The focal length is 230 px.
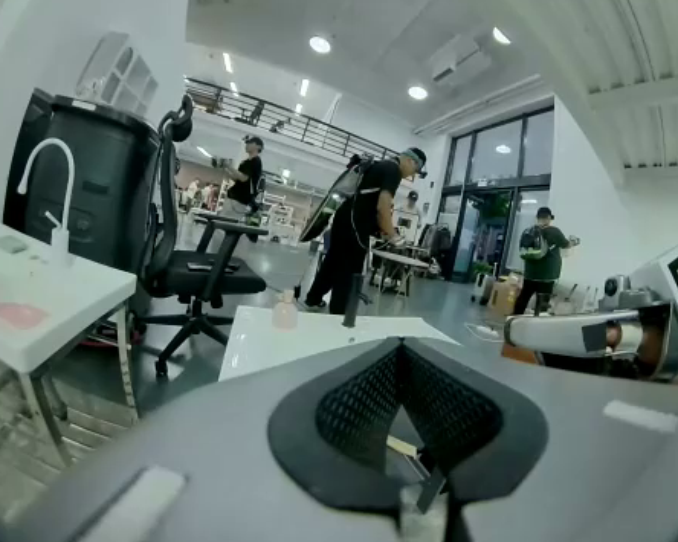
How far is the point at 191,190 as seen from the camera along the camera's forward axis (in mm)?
4724

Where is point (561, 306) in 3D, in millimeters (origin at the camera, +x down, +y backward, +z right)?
(635, -2298, 2992)

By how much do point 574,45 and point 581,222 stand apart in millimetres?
2761

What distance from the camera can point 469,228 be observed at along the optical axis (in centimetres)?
504.7

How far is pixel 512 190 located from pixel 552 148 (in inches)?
47.67

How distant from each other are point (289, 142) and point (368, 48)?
114.08 inches

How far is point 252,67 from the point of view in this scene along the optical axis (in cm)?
466.3

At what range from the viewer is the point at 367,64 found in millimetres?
4207

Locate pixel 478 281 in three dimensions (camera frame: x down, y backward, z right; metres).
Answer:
(0.261, -3.619, 2.439)

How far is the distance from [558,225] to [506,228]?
1368mm

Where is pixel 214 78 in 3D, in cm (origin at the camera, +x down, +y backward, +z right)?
(-465.1, -458.7, -351.1)

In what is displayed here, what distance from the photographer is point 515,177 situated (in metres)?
3.656

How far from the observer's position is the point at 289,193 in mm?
5591

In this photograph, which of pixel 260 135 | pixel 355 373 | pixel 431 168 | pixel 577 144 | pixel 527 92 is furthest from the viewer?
pixel 431 168

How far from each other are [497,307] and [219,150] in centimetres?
647.7

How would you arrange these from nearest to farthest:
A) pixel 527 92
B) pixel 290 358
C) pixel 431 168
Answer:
pixel 290 358 → pixel 527 92 → pixel 431 168

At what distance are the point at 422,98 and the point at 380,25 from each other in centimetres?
235.7

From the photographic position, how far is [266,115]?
193.89 inches

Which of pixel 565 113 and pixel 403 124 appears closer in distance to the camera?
pixel 565 113

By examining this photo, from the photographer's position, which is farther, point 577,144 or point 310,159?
point 310,159

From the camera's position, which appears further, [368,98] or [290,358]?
[368,98]

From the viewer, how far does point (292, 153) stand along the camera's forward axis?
17.032ft

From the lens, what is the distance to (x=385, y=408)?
0.312 feet
